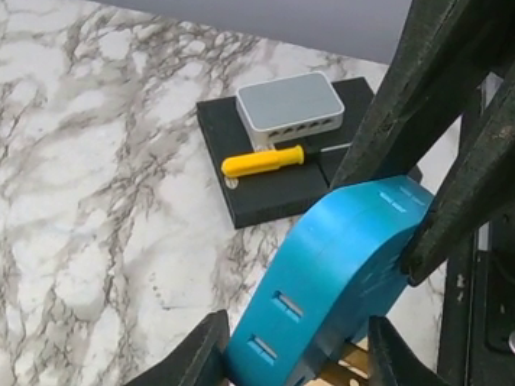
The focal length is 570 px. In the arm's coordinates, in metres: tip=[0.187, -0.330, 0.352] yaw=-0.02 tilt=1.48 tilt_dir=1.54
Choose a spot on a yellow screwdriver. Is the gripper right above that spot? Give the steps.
Yellow screwdriver: at (261, 162)
Going straight down, the gripper lands at: (300, 328)
Gap right in the picture ≈ -0.032 m
Gap up in the picture ≈ 0.330 m
Picture right, in the arm's axes = (cos(yaw), sin(yaw)) = (cos(-0.02), sin(-0.02)) = (1.000, -0.020)
Picture up, in the arm's axes = (-sin(yaw), cos(yaw)) = (0.020, 1.000)
Move = gap right × picture right + gap up × picture up = -0.032 × (1.000, -0.020) + 0.330 × (0.020, 1.000) = (-0.025, 0.331) m
Target = tip + move = (0.187, -0.330) + (-0.025, 0.331) = (0.162, 0.001) m
Distance to move = √((-0.025)² + 0.331²) = 0.332 m
Lined up (within 0.02 m)? 0.332 ≥ 0.02, so no
